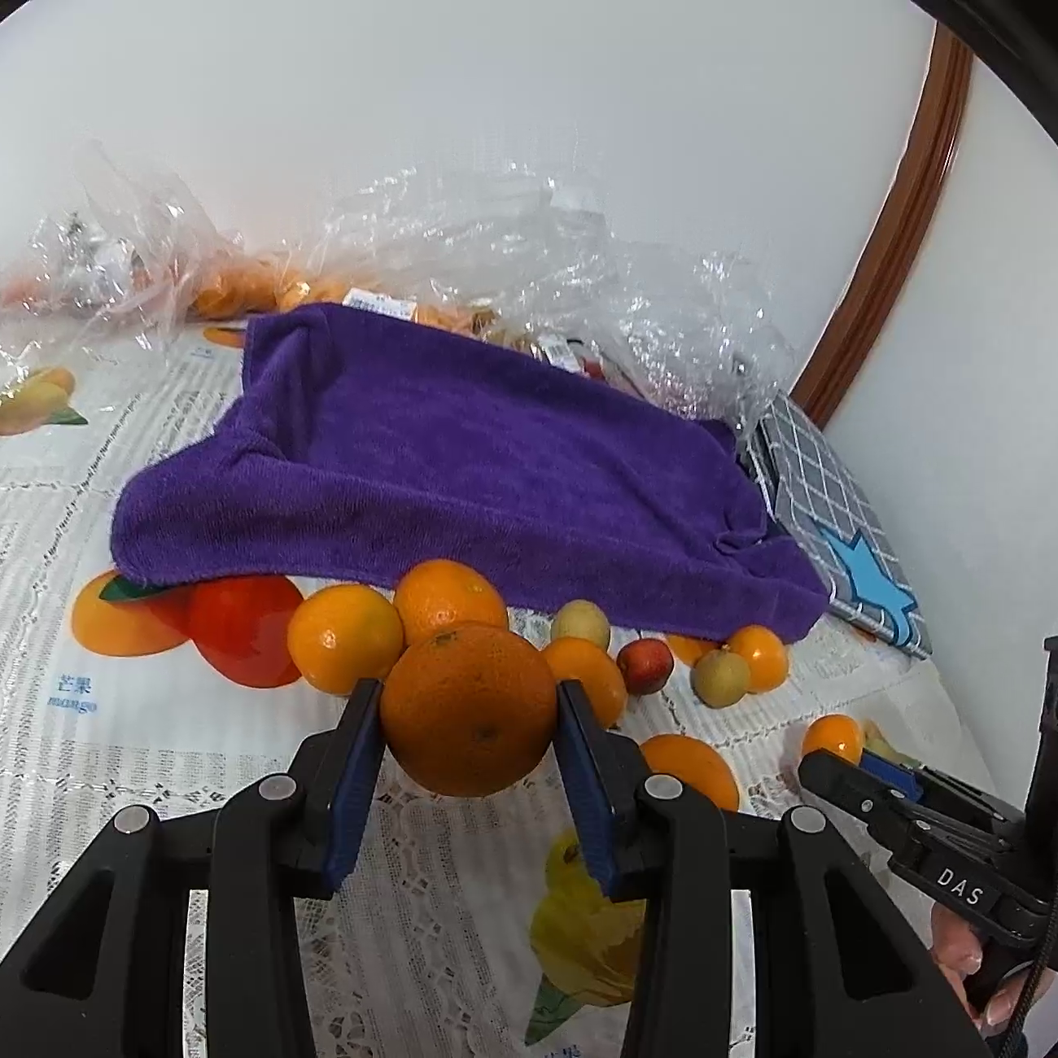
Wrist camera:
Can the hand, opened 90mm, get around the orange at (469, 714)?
Yes
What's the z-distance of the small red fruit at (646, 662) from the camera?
183mm
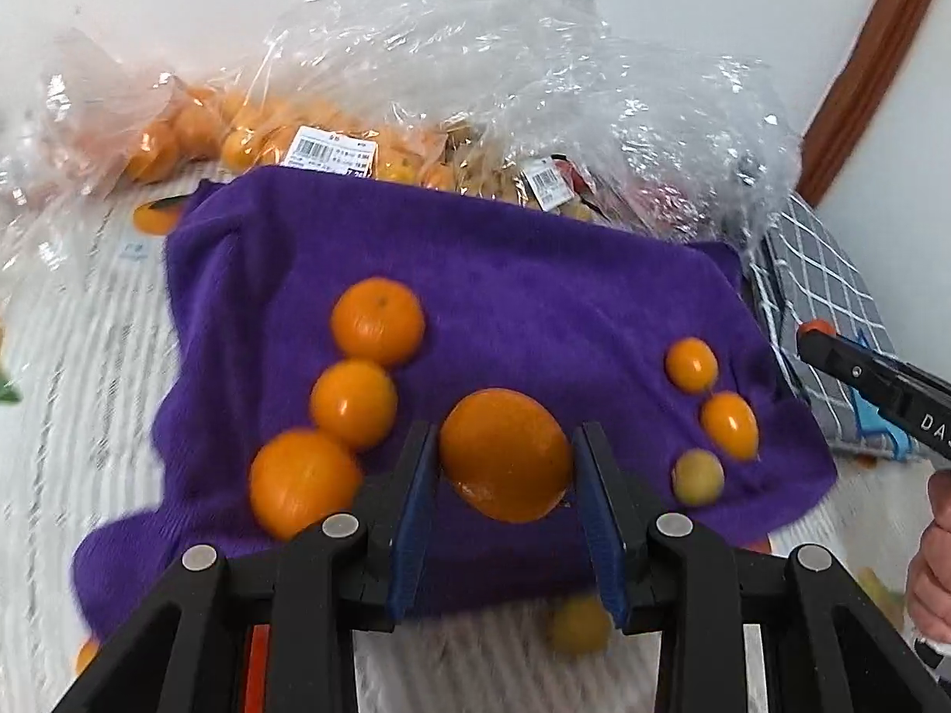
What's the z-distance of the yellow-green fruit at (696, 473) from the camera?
209mm
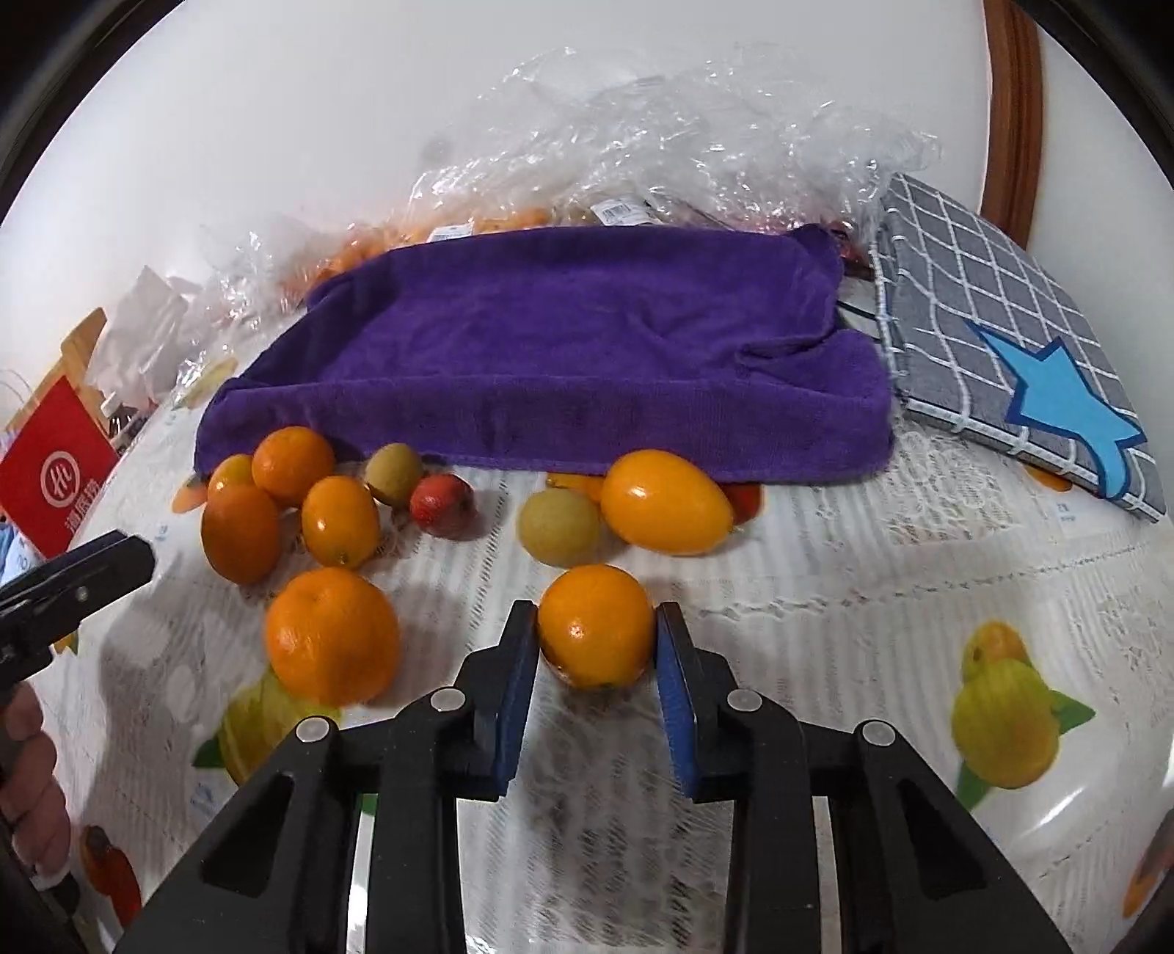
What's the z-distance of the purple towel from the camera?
232mm
